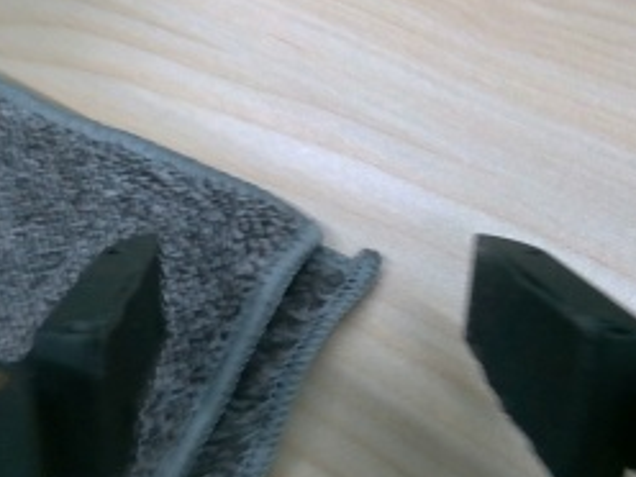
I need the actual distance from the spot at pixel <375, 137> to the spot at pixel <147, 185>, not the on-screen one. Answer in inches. 2 inches
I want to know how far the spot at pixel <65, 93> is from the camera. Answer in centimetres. 15 centimetres
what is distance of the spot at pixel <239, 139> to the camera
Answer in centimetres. 14 centimetres
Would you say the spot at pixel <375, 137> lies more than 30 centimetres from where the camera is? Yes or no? No
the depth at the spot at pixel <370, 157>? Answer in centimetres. 14 centimetres
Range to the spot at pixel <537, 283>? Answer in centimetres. 8 centimetres
